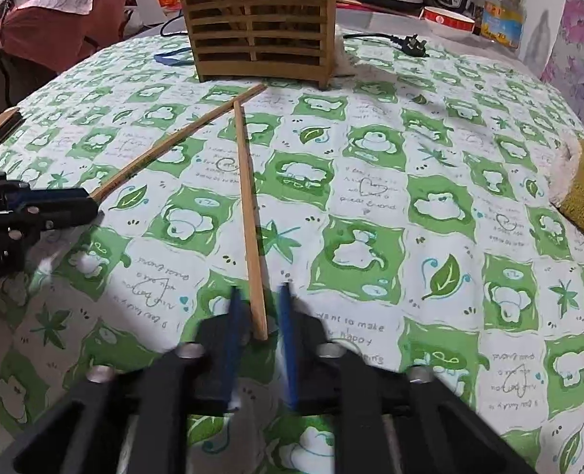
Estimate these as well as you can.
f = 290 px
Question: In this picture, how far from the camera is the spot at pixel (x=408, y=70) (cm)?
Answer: 29.0 centimetres

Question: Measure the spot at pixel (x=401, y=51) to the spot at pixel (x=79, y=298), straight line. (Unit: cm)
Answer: 45.7 centimetres

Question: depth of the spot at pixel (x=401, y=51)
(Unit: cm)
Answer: 33.9 centimetres

